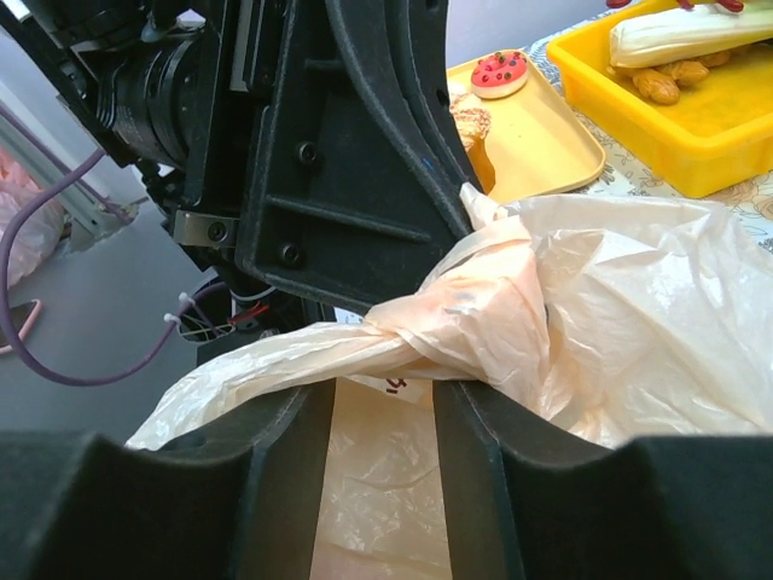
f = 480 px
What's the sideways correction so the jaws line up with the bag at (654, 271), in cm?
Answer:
Right by 7.6 cm.
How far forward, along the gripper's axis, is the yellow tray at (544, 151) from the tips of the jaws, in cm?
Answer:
Approx. 33.4 cm.
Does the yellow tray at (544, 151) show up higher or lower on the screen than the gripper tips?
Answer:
Higher.
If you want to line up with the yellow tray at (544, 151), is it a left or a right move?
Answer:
Right.
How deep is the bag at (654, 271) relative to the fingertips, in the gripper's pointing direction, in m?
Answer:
Approx. 0.009 m.
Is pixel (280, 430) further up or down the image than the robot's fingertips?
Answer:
Down.
